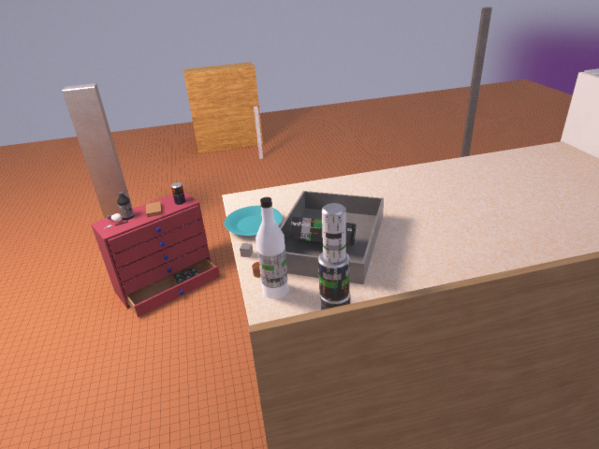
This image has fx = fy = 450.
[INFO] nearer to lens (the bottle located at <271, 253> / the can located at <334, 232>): The can
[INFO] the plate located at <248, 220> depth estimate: 1.64 metres
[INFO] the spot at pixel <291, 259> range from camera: 1.33 metres
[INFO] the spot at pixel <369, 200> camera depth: 1.60 metres
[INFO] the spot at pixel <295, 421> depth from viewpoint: 1.08 metres
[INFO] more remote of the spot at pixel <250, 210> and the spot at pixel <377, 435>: The spot at pixel <250, 210>
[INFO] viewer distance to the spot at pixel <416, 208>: 1.66 metres
